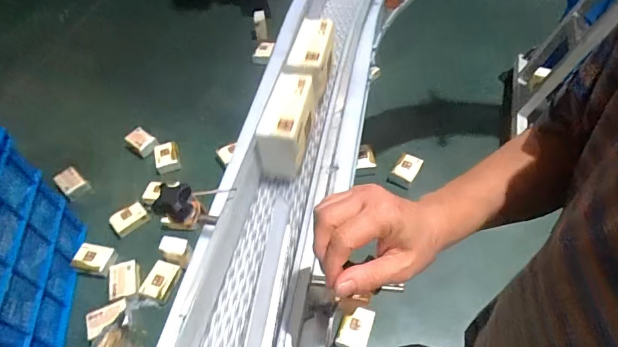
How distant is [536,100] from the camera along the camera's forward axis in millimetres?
1519

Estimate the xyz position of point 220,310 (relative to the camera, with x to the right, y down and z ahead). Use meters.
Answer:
(-0.100, 0.155, 0.459)

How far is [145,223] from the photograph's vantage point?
142.9 cm

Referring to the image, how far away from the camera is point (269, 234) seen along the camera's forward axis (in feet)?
1.66

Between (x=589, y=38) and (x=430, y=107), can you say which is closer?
(x=589, y=38)

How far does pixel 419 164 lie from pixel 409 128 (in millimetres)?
410

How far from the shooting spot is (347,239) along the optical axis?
29.2cm

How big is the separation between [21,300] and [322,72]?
107.1 centimetres

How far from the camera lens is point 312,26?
0.64 metres

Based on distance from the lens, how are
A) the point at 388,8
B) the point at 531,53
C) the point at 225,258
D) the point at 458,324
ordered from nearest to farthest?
the point at 225,258 → the point at 388,8 → the point at 458,324 → the point at 531,53

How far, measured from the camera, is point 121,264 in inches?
52.44

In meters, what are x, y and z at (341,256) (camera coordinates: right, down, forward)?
(0.024, 0.062, 0.300)

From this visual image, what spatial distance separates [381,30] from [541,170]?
2.263 ft

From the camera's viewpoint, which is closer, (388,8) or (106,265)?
(388,8)

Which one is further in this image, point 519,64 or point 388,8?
point 519,64

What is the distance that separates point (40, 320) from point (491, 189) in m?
1.30

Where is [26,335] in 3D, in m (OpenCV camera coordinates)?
(-0.763, 0.439, 1.099)

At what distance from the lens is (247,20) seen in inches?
77.90

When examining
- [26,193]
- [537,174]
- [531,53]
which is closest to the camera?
[537,174]

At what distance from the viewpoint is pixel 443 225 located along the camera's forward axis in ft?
1.08

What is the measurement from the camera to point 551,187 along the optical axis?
0.37m

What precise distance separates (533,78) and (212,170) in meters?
1.50

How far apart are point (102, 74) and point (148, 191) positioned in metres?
0.64
